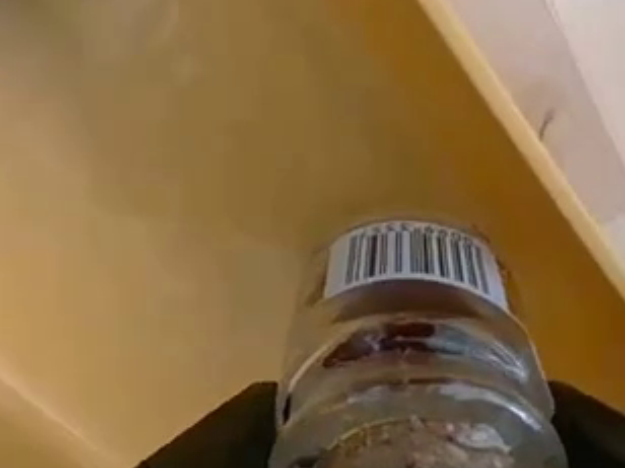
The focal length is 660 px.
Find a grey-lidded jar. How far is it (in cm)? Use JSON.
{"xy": [419, 458], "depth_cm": 7.4}
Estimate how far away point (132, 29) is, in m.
0.12
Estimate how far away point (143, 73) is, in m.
0.13
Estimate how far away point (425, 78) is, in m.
0.13
